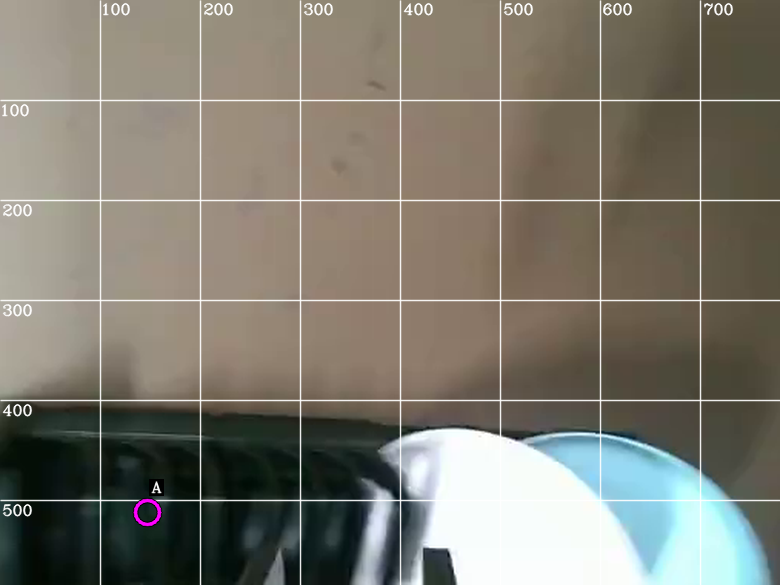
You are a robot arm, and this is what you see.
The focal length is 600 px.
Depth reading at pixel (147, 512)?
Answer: 0.314 meters.
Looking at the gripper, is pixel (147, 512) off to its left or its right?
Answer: The answer is left.
